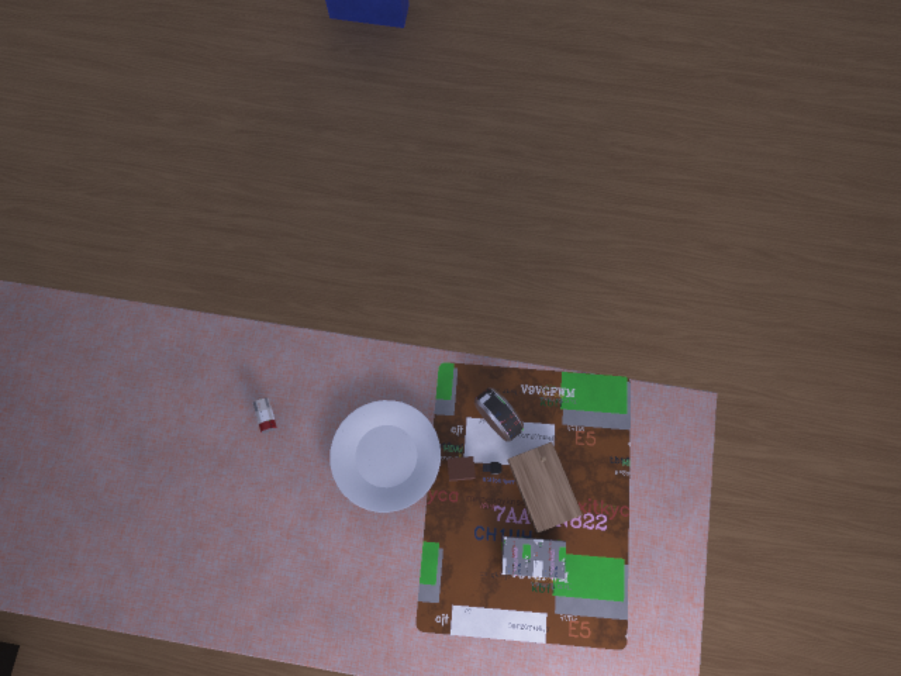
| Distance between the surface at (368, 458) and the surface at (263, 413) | 17.8 centimetres |
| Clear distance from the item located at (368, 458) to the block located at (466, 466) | 1.1 centimetres |
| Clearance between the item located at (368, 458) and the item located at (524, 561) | 13.1 centimetres |
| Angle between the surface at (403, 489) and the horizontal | 22° |
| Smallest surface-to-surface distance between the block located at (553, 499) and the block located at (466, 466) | 5.4 centimetres |
